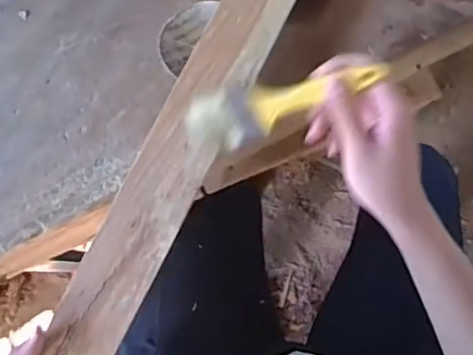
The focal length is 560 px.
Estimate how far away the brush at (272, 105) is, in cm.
48.0
